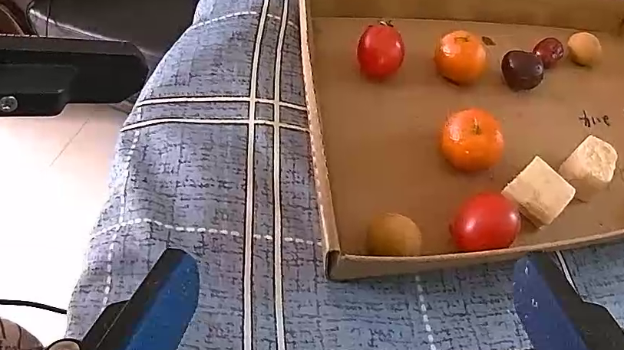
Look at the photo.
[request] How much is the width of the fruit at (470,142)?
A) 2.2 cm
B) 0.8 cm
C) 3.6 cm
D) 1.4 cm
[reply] C) 3.6 cm
